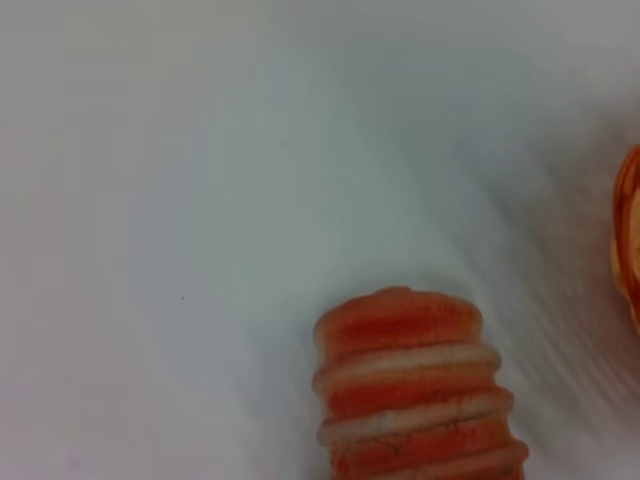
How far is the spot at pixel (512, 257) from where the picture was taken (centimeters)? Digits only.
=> 24.8
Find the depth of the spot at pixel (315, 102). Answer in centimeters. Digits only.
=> 26.3
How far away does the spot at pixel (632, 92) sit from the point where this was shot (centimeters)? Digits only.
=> 28.2
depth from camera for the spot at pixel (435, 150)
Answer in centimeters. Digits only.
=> 26.1
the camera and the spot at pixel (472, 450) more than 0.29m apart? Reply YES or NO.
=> NO
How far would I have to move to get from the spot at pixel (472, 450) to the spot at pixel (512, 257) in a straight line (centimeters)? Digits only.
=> 9.6
